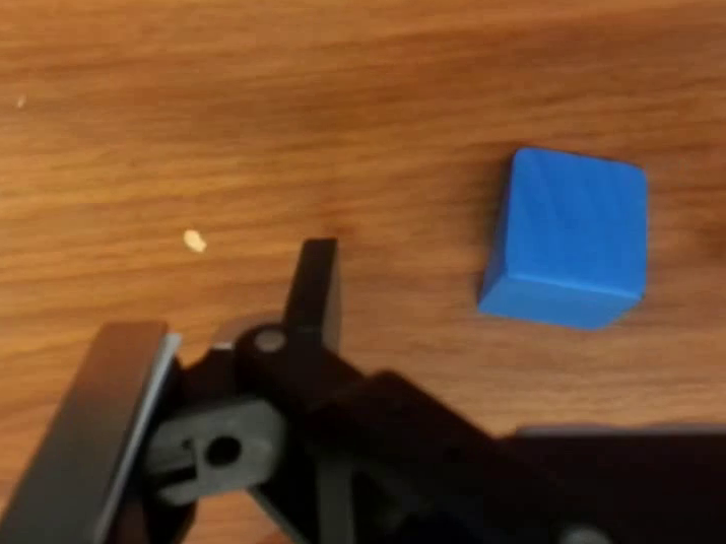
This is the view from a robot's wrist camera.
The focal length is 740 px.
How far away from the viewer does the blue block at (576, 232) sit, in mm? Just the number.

156

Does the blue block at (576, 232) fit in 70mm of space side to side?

Yes

